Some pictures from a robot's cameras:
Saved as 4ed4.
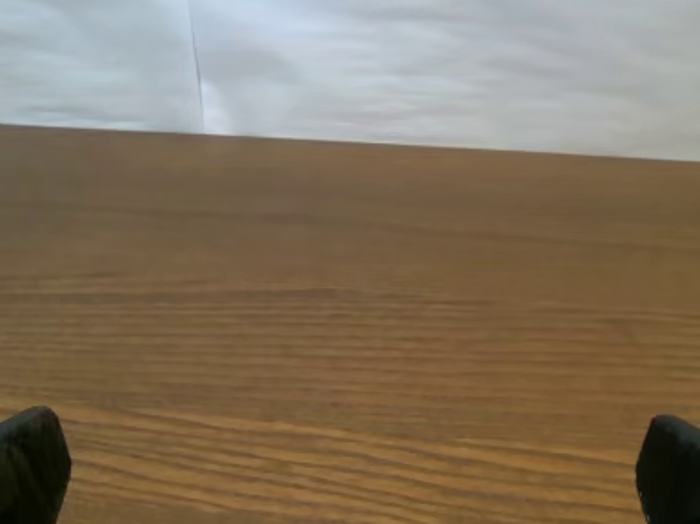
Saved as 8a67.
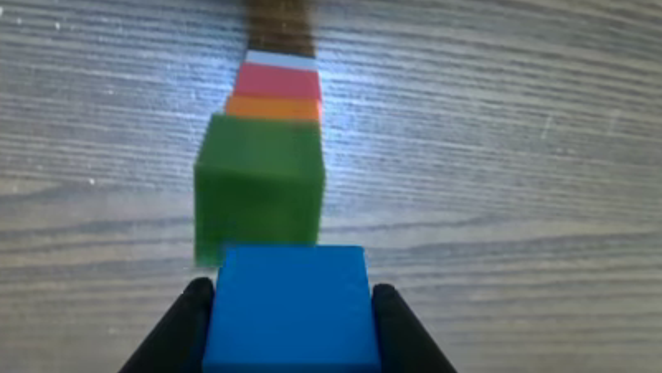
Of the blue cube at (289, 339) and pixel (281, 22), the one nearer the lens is the blue cube at (289, 339).
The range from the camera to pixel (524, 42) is 20cm.
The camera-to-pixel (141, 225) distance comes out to 23cm.
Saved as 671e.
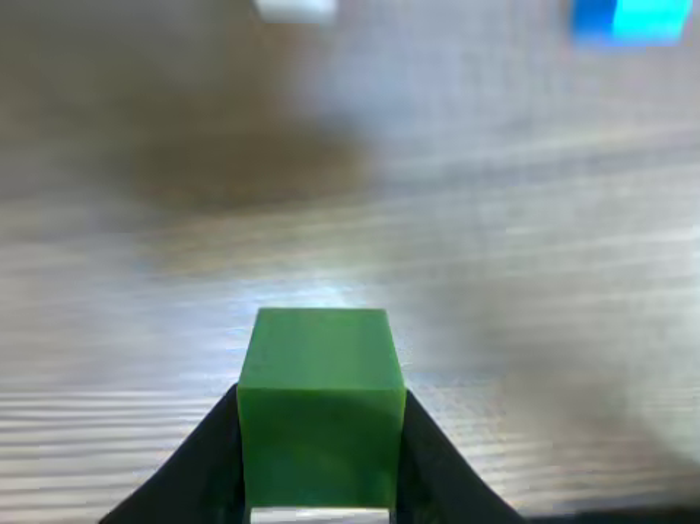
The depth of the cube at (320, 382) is 8cm.
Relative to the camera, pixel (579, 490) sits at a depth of 26cm.
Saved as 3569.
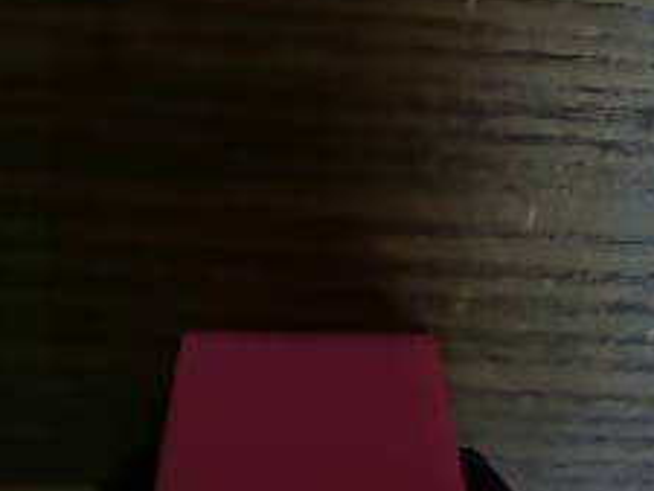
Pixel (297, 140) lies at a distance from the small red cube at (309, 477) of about 3cm.
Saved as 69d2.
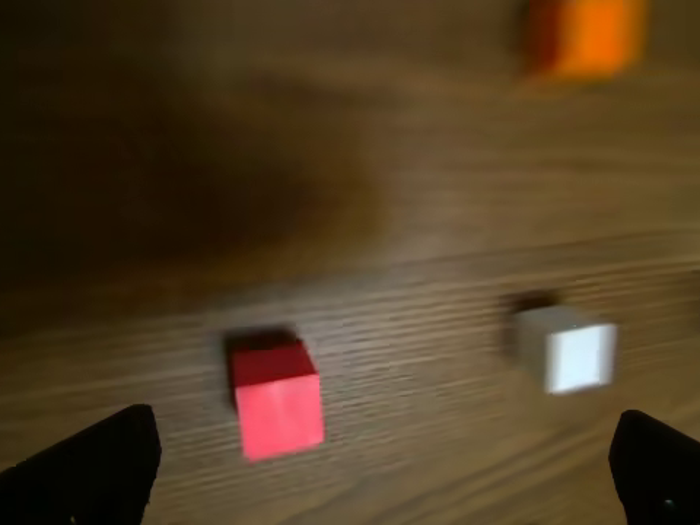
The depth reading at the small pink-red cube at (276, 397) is 14cm.
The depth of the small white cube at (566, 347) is 17cm.
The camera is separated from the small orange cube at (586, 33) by 15cm.
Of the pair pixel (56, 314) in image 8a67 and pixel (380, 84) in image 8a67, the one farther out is pixel (56, 314) in image 8a67.
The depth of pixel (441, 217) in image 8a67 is 24cm.
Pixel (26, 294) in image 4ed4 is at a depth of 41cm.
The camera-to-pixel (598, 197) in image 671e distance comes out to 22cm.
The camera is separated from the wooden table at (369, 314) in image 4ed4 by 40cm.
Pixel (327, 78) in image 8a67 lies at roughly 20cm from the camera.
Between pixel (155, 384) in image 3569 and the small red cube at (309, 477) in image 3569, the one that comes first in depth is the small red cube at (309, 477) in image 3569.
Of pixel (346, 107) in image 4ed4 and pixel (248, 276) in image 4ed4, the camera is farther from pixel (346, 107) in image 4ed4.
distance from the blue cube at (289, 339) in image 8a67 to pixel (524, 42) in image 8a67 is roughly 17cm
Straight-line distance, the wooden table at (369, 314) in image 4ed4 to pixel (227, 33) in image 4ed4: 35cm.
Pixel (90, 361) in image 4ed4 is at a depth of 36cm.
